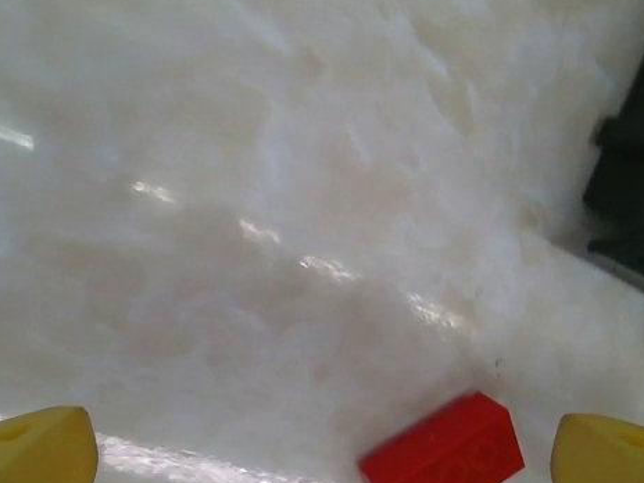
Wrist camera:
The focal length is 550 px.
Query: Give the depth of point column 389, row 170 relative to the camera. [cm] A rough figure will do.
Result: 22 centimetres.
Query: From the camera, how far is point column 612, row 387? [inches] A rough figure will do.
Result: 11 inches.
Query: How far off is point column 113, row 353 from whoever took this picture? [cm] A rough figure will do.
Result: 19 centimetres.
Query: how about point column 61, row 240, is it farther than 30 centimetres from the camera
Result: No.
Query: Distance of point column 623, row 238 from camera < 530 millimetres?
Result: Yes.
